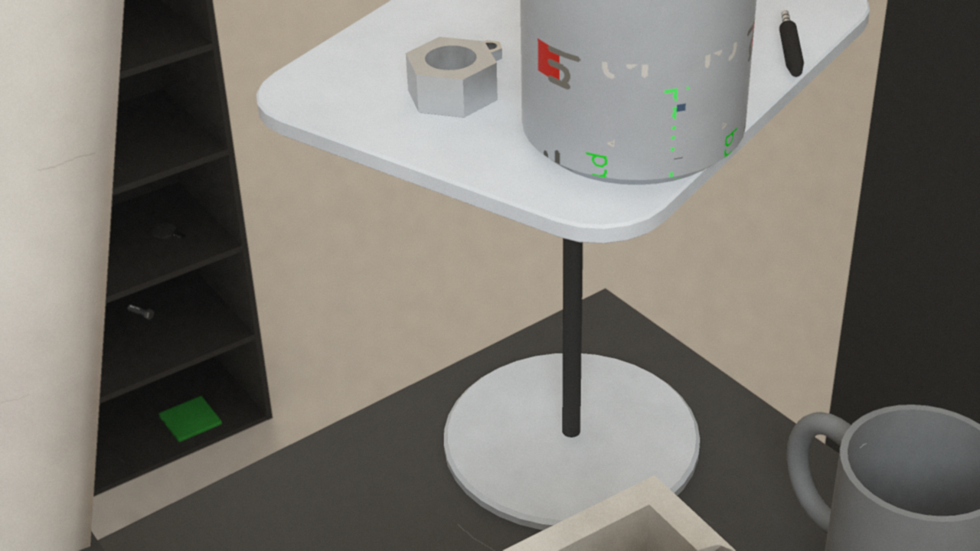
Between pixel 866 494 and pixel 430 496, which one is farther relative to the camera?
pixel 430 496

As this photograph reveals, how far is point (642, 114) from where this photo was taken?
53.1cm

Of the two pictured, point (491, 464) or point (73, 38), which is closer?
point (73, 38)

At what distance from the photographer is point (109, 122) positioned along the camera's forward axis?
0.475m

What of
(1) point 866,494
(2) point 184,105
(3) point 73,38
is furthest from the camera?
(2) point 184,105

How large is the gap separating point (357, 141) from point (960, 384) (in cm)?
57.6

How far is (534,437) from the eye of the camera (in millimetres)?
769

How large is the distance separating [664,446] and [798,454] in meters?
0.087

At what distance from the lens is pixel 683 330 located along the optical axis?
218.0cm

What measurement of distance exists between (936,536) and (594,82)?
233mm

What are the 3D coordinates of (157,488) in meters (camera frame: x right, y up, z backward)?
(-0.421, -0.270, -1.947)

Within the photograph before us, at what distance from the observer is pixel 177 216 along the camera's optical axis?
6.344 feet

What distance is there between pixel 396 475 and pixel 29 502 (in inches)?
10.63

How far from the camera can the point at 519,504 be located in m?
0.731

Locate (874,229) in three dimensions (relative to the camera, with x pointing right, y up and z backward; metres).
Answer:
(0.256, 0.031, -1.025)

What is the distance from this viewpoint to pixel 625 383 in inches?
31.51

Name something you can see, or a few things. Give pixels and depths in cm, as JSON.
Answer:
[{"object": "plug", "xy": [791, 45], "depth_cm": 62.2}]

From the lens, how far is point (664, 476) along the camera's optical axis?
29.29 inches
